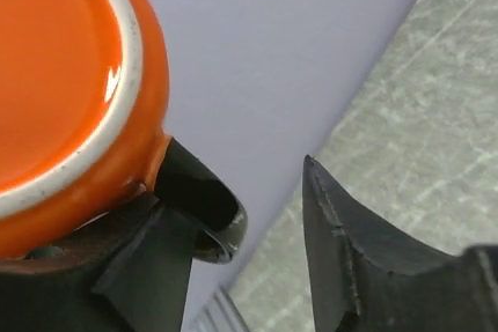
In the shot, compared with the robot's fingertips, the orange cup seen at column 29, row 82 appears higher.
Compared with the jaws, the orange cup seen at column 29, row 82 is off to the left.
